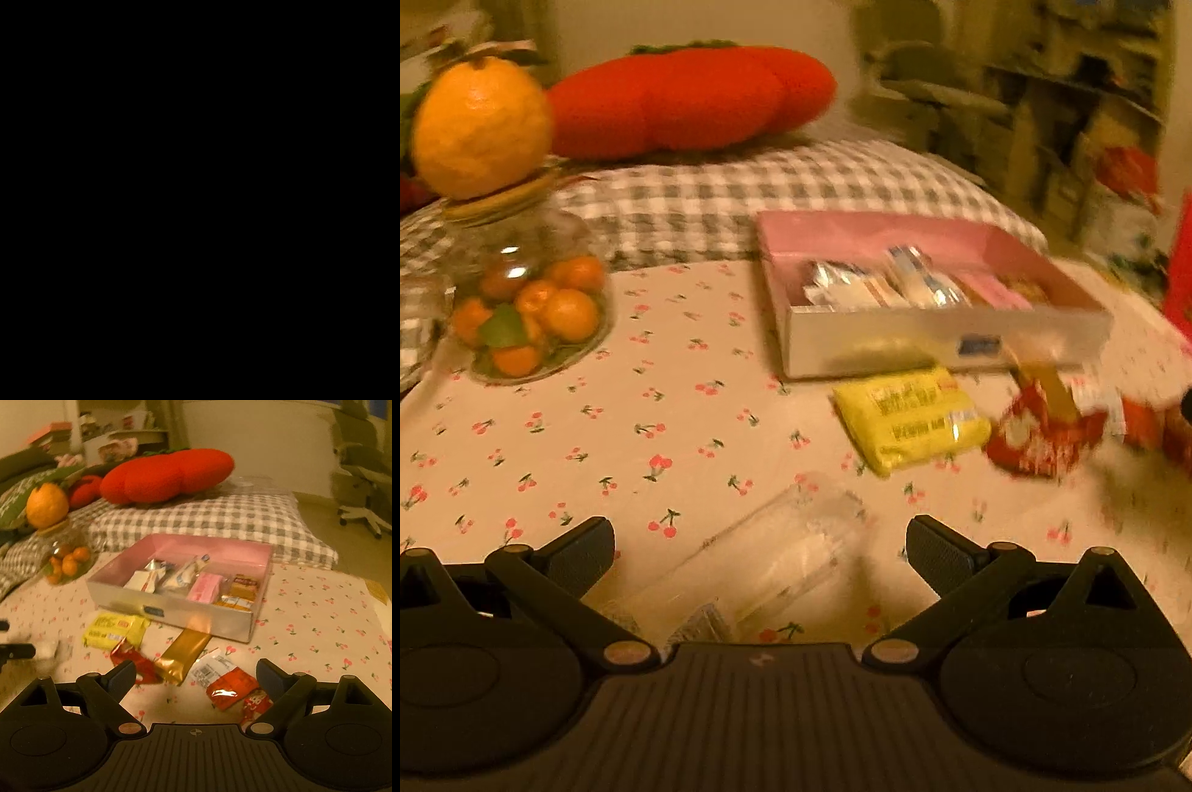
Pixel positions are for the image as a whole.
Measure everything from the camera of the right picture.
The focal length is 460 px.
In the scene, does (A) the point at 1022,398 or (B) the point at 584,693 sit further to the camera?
(A) the point at 1022,398

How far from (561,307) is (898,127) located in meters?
2.295

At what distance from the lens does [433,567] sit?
6.3 cm

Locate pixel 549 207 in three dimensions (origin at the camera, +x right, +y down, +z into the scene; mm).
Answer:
(-163, -130, 254)

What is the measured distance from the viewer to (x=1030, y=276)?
0.377 metres

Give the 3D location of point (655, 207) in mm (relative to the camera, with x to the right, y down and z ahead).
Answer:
(-124, -172, 371)

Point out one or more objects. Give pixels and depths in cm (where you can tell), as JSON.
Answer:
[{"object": "clear wrapped packet", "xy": [764, 560]}, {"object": "cherry-print counter", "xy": [642, 427], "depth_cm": 24.6}, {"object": "orange", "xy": [481, 125], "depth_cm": 17.1}, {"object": "fruit jar", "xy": [526, 306], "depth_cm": 26.4}]

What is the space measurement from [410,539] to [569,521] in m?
0.099

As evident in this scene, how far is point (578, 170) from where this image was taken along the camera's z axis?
0.412 metres

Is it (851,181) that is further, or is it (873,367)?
(851,181)

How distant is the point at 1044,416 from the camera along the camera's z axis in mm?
212

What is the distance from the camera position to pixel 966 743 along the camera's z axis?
40 millimetres

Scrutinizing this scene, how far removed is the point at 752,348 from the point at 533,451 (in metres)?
0.157

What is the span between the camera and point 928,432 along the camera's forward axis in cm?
23.1

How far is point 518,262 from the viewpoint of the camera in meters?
0.249

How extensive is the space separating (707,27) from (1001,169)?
1.619 m

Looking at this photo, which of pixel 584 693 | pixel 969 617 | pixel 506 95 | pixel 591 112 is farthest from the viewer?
pixel 591 112

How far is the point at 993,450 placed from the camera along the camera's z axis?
23.6 centimetres
